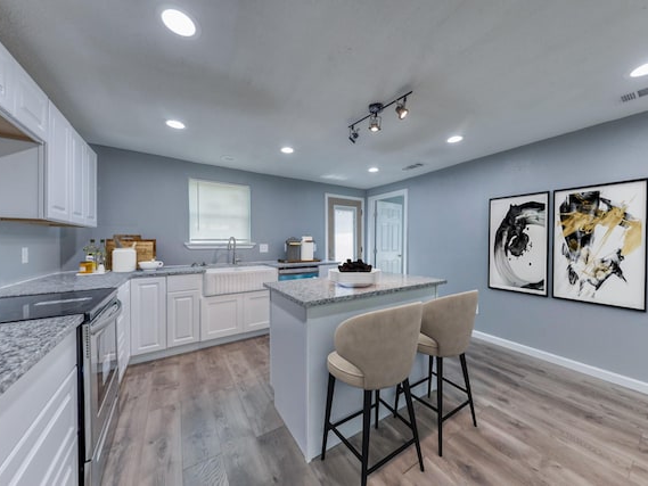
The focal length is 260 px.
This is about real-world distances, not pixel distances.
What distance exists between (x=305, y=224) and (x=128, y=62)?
328 centimetres

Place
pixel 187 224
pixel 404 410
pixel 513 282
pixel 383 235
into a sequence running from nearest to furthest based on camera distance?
pixel 404 410 < pixel 513 282 < pixel 187 224 < pixel 383 235

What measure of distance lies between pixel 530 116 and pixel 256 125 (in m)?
2.51

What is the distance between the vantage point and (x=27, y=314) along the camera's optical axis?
125 cm

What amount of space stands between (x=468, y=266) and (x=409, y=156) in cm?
172

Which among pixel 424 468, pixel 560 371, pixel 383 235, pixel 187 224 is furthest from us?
pixel 383 235

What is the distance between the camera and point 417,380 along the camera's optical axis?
216 cm

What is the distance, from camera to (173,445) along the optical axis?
5.47ft

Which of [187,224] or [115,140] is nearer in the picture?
[115,140]

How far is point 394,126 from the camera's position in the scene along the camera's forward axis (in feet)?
8.19

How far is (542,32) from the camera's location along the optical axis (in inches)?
53.6

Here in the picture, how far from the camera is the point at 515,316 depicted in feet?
9.91

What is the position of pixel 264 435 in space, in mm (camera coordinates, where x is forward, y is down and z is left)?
(1758, 1304, 400)

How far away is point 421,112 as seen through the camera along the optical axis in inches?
87.0

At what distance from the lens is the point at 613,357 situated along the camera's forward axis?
2350 mm

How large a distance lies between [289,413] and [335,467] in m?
0.42

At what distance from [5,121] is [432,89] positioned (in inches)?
101

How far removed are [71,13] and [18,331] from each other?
1.50 m

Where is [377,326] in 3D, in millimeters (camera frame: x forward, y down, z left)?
(1265, 408, -264)

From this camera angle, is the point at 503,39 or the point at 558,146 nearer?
the point at 503,39

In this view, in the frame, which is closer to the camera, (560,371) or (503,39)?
(503,39)

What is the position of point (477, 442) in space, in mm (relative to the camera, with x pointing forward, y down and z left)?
(1674, 1308, -1011)

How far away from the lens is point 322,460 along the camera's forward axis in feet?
5.10
